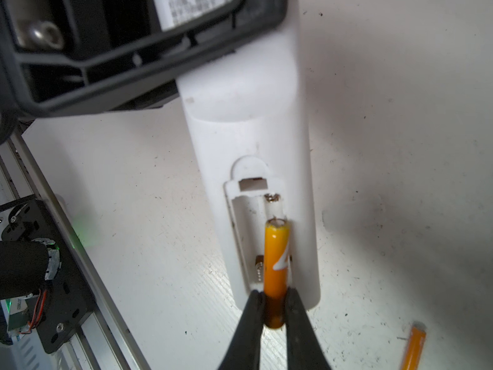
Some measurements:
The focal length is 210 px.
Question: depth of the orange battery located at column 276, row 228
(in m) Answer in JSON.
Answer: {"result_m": 0.08}

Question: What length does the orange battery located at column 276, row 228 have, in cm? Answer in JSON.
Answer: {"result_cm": 4}

